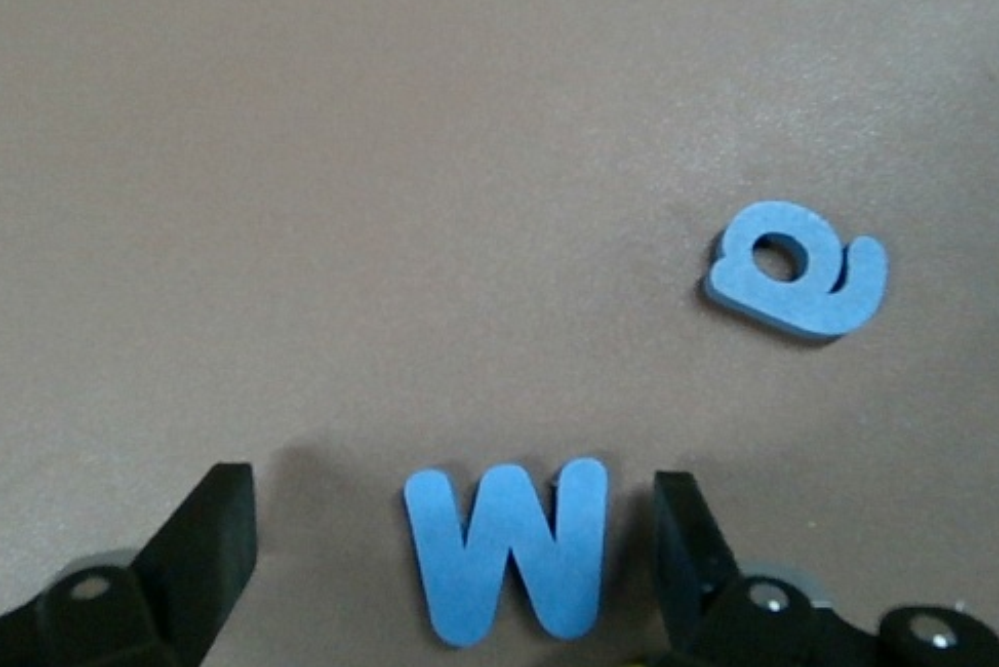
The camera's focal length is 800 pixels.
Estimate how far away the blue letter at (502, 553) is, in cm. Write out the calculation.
Physical size ≈ 3.4 cm
Endpoints: (420, 560), (602, 546)
Size in pixels = √((602 − 420)² + (560 − 546)²) = 183 px
Distance from the camera = focal length × physical size / size in pixels = 800 × 3.4 / 183 = 14.9 cm
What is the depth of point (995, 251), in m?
0.166
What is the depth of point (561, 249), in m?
0.169
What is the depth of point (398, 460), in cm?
15.9
